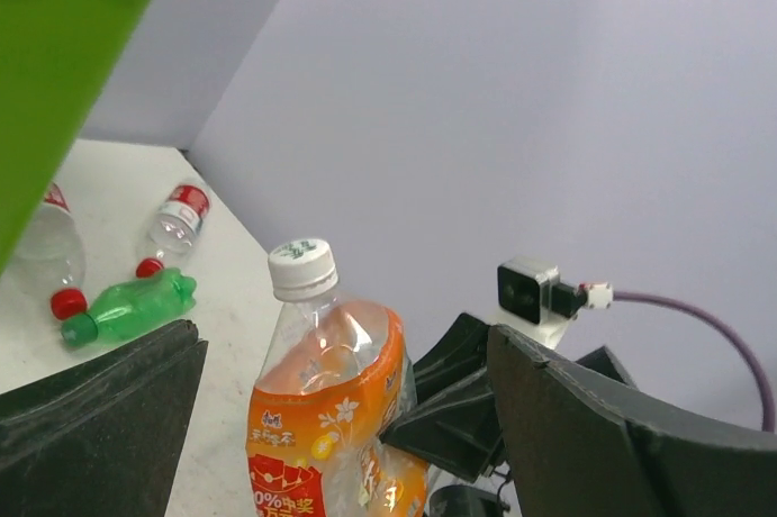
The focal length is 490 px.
(1) If the camera's far clipping plane were pulled steadily inward, which of the white cap seen at 303,270 or the green bottle seen at 144,302 would get clipped first?
Solution: The green bottle
(2) Which way would a fan aimed from the white cap seen at 303,270 at the green bottle seen at 144,302 push the air, left or right as seen by the camera?
Solution: Left
(3) A robot must accept the correct claim about distance to the camera. Which does it accept: the green bottle seen at 144,302 is nearer or the white cap seen at 303,270 is nearer?
Solution: The white cap is nearer
(4) Panning a tight window horizontally from the white cap seen at 303,270 toward the green bottle seen at 144,302: is that a pan to the right or left?
Solution: Left
